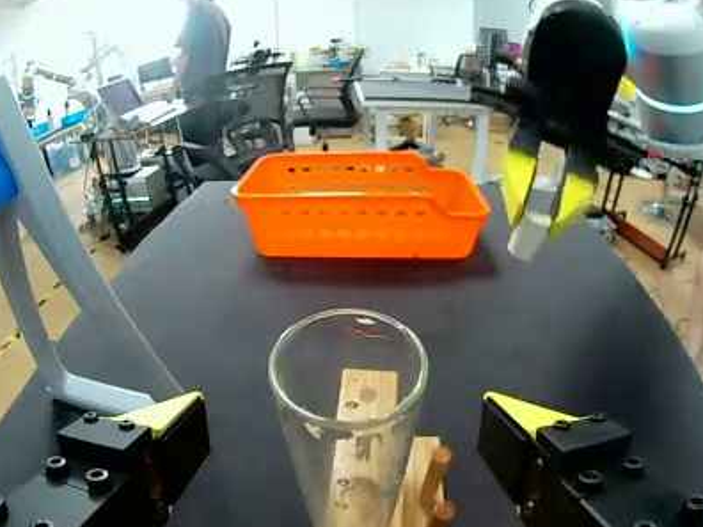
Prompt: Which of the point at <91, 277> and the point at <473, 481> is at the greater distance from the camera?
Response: point at <473, 481>

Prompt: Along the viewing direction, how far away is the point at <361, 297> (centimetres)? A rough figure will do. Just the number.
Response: 39

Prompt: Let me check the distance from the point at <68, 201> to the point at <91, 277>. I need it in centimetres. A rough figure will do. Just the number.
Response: 365

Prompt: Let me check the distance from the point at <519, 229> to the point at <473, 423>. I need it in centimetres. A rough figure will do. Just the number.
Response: 16

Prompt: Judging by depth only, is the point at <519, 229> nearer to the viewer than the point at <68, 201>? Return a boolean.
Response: True

